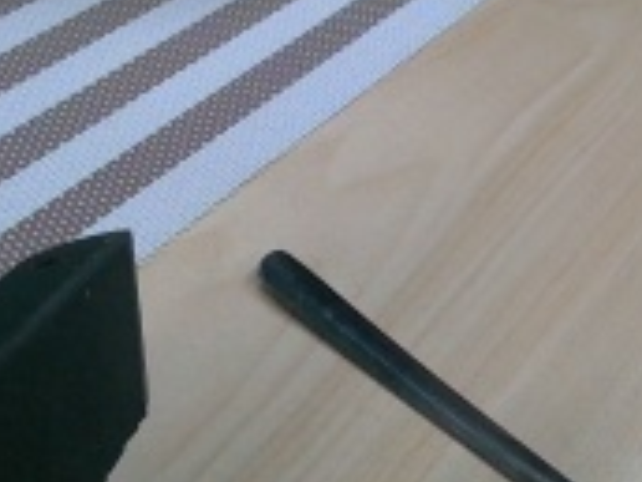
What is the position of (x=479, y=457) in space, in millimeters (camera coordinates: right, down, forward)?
(32, 44, 162)

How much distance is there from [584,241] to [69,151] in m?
0.125

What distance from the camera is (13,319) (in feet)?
0.251

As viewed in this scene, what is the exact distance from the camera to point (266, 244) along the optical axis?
18.7cm

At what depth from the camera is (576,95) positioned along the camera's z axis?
22.3cm

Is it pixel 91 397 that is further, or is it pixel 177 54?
pixel 177 54

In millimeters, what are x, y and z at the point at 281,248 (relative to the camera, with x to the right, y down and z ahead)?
(-8, 2, 187)

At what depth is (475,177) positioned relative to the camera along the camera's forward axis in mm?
203

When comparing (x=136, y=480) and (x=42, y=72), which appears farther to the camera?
(x=42, y=72)

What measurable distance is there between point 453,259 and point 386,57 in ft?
0.221

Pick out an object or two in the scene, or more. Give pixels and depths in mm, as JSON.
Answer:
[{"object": "spoon handle", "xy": [498, 450], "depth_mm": 161}]

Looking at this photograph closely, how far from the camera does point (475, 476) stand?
0.159m

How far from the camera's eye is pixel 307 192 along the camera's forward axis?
19.6cm

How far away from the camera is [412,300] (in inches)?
7.13

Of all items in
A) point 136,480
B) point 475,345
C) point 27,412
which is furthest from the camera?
point 475,345

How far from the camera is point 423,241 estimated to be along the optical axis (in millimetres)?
190

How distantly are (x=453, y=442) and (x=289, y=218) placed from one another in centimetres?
6.4

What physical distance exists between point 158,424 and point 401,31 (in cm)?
13.0
